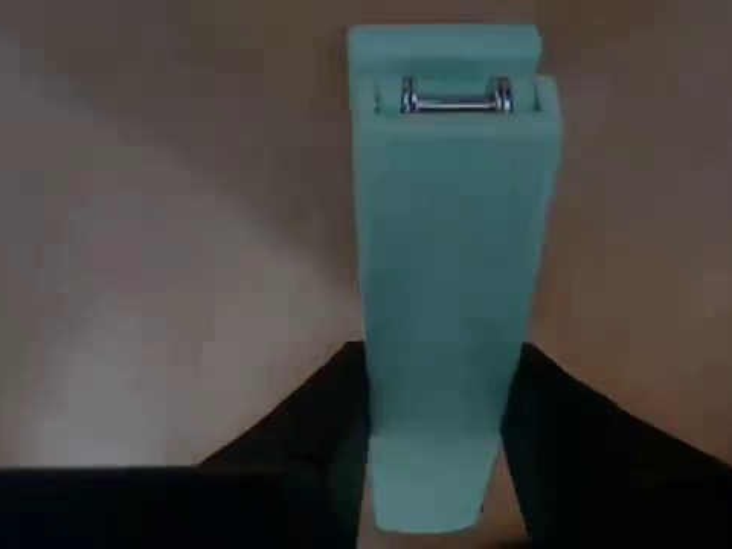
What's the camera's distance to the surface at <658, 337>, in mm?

146 mm

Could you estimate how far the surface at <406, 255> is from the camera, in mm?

74 mm

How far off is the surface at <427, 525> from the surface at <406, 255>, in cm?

8.9 cm

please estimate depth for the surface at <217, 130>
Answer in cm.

10.8 cm

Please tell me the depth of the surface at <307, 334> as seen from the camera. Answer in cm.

15.2 cm

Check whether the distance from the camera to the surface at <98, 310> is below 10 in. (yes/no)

yes

